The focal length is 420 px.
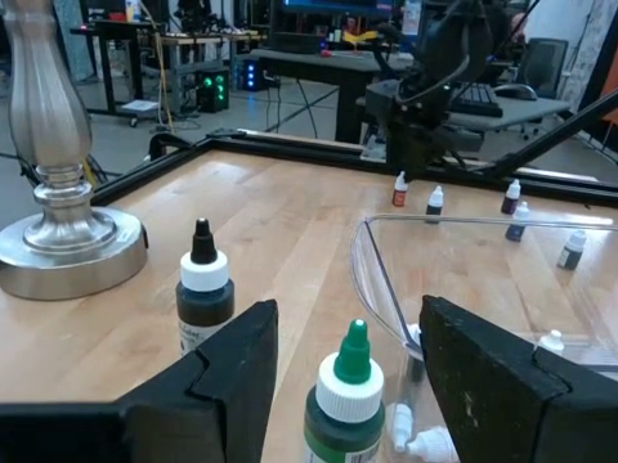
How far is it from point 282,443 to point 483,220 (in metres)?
0.432

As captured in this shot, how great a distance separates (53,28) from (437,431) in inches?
15.51

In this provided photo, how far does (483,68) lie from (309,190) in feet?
0.924

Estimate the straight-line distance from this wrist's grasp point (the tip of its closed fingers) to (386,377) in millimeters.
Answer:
213

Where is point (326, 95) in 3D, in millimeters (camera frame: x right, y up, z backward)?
(149, 1171, -3602)

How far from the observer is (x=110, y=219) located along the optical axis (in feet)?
1.340

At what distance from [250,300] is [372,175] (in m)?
0.410

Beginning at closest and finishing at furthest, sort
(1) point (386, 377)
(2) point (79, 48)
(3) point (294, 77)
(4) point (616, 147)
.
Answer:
(1) point (386, 377)
(3) point (294, 77)
(4) point (616, 147)
(2) point (79, 48)

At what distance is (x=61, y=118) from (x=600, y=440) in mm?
384

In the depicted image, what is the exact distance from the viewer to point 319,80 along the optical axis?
1.157 metres

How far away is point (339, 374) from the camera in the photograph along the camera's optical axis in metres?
0.168

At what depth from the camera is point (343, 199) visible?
60.1cm

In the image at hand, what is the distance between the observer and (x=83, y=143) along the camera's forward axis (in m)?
0.350

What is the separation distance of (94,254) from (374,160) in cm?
49.9

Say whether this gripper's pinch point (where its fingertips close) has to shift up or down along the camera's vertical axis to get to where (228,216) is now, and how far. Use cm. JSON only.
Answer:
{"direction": "up", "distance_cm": 3.9}

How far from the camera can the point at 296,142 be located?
2.673ft

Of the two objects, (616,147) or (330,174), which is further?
(616,147)

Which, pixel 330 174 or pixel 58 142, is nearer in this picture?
pixel 58 142

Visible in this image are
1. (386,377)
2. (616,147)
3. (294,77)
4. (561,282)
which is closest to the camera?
(386,377)

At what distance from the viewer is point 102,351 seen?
301 millimetres

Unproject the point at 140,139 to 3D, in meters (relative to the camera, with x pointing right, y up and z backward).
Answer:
(-1.370, 0.751, -3.388)

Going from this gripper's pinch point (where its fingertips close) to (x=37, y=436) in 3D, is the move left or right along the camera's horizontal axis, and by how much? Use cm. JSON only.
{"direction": "left", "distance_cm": 3.3}

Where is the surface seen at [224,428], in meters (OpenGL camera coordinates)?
(-0.012, -0.029, -0.061)

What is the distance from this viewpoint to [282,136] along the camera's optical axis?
2.719 feet

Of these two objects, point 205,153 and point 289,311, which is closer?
point 289,311

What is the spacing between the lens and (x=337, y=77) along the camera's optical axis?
1116 millimetres

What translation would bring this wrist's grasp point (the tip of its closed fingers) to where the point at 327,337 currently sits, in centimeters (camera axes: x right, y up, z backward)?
(0.5, -6.5, -22.5)
